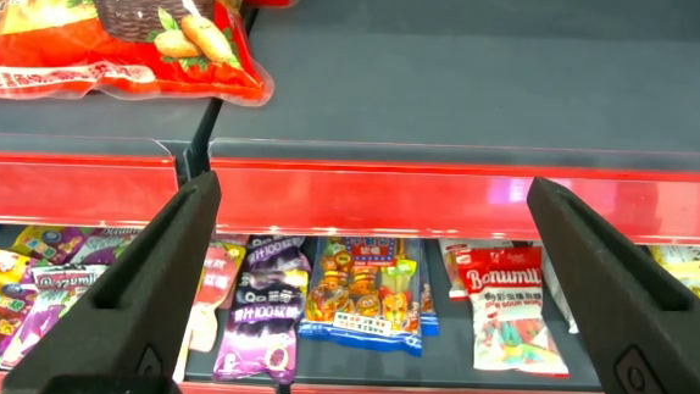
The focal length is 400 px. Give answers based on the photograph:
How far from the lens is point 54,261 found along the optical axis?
1.877 ft

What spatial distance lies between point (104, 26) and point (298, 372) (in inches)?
16.50

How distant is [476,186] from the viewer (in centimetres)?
20.0

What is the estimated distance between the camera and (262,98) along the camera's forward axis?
224 mm

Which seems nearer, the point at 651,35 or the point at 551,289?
the point at 651,35

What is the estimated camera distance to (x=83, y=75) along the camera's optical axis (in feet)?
0.733

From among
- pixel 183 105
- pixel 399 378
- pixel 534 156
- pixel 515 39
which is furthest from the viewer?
pixel 399 378

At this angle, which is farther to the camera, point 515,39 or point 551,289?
point 551,289

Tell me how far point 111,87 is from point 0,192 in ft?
0.254

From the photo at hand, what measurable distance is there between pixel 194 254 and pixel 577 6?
1.122ft

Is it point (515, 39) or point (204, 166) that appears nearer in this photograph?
point (204, 166)

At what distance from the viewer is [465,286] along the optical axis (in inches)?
21.67

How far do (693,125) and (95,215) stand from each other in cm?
32.1

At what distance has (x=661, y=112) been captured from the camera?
22.5 cm

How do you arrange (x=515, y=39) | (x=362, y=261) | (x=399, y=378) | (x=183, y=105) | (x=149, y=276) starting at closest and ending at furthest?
(x=149, y=276) < (x=183, y=105) < (x=515, y=39) < (x=399, y=378) < (x=362, y=261)

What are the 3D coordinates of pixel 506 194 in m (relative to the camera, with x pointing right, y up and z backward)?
(0.078, 0.001, -0.202)

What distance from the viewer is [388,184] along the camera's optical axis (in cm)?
20.0

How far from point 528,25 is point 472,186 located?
166 millimetres

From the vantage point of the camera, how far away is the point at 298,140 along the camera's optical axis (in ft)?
0.666

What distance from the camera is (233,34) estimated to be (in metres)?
0.228

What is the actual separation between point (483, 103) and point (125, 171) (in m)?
0.194

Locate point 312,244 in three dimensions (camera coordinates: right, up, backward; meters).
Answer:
(-0.055, -0.071, -0.593)

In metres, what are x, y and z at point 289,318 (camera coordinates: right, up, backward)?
(-0.079, -0.159, -0.521)
